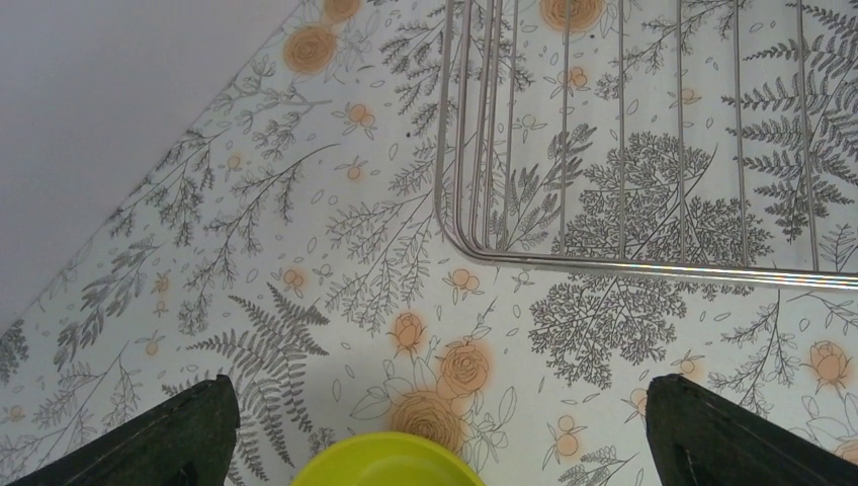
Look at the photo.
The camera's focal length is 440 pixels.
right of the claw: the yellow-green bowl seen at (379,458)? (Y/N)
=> N
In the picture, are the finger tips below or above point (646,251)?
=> below
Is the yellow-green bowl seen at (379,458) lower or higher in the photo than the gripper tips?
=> lower
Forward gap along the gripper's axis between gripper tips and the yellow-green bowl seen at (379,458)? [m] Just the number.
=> 0.088
